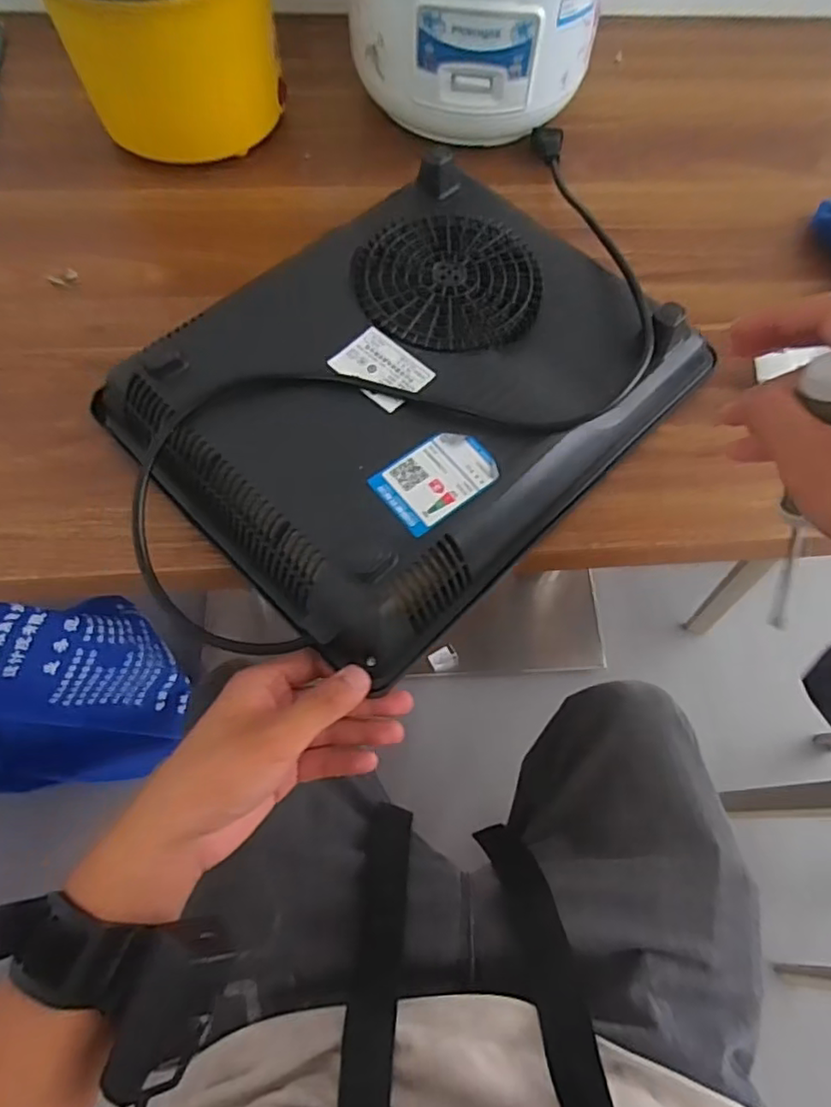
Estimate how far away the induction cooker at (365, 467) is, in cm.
40.6
